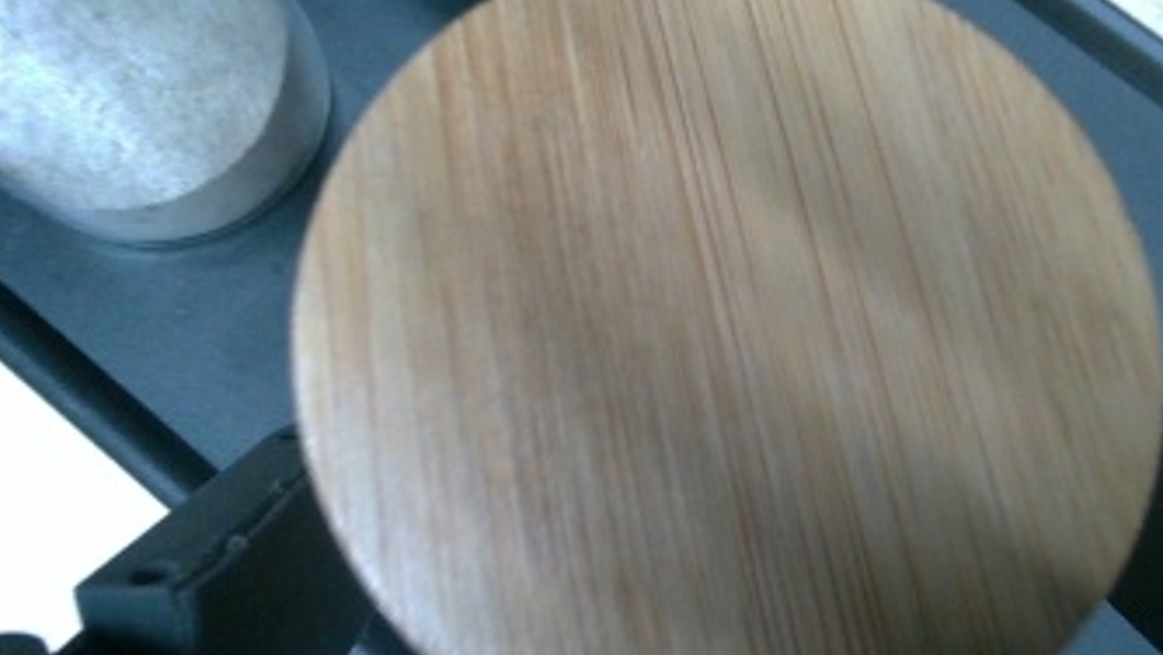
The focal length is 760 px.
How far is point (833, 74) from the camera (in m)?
0.064
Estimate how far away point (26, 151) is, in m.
0.108
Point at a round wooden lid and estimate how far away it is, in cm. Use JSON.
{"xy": [729, 357], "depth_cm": 5.8}
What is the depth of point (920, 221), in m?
0.062
